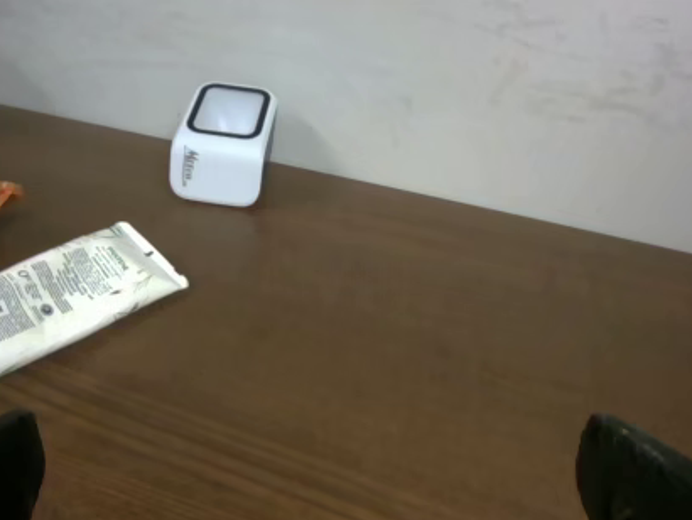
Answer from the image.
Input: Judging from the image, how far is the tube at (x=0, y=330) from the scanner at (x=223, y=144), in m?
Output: 0.273
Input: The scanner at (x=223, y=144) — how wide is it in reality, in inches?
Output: 3.7
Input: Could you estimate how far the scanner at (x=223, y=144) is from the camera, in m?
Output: 0.521
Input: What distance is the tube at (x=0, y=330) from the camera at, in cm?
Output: 30.8
